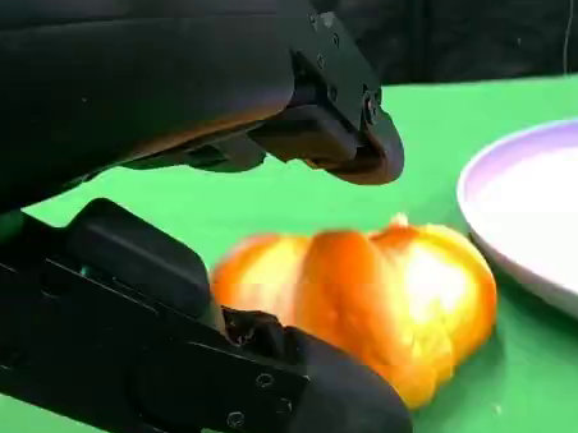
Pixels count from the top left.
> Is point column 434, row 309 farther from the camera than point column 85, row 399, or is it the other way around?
point column 434, row 309
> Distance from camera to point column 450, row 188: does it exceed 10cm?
yes
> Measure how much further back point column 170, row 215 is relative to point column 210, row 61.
~24.4cm
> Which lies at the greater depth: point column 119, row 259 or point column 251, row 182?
point column 251, row 182
